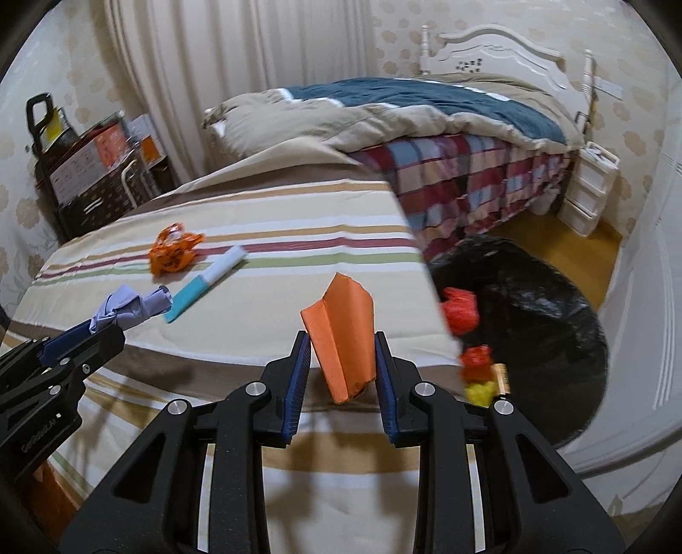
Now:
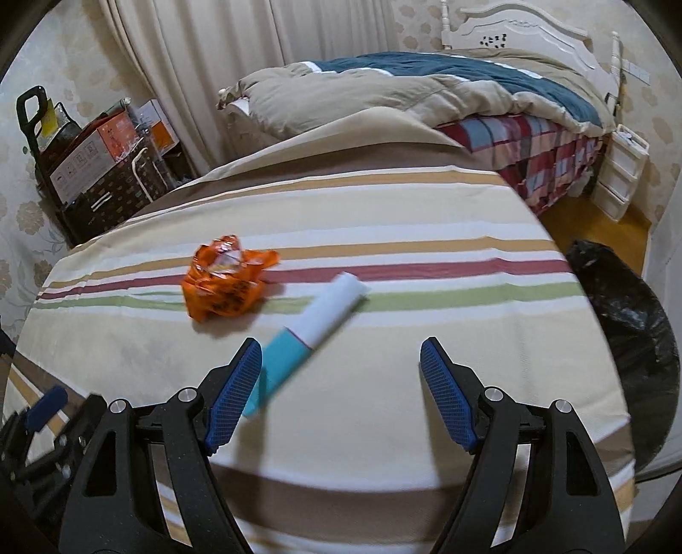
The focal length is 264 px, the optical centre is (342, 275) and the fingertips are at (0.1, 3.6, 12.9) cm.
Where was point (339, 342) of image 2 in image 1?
[224, 284]
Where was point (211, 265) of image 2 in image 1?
[164, 239]
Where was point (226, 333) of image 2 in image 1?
[170, 282]
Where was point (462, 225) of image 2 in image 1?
[331, 218]
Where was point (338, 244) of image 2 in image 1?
[247, 232]
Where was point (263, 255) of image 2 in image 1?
[195, 235]
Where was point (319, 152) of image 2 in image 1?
[255, 173]
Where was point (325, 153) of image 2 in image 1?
[258, 173]
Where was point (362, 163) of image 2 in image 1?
[285, 179]
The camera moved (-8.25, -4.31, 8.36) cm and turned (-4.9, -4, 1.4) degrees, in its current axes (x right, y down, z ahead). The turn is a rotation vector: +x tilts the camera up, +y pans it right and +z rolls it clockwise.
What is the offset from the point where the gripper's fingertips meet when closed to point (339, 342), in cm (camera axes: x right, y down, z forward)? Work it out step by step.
Same point in image 1: (224, 284)
Lens distortion: too large to triangulate
Depth ≈ 13.2 cm
Right of the camera ≈ -0.1 cm
Down from the camera ≈ 3.5 cm
From the fingertips = (right, down, depth) - fingertips = (-0.1, 3.5, 13.2) - (0.1, 3.6, 12.9) = (-0.2, -0.1, 0.3) cm
Between the fingers? yes
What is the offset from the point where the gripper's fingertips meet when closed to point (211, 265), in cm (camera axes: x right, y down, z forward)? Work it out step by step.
Same point in image 1: (164, 239)
Lens distortion: too large to triangulate
Depth ≈ 13.6 cm
Right of the camera ≈ -7.4 cm
Down from the camera ≈ -0.5 cm
From the fingertips = (right, down, depth) - fingertips = (-7.4, -0.5, 13.6) - (0.1, 3.6, 12.9) = (-7.5, -4.1, 0.7) cm
Between the fingers? no
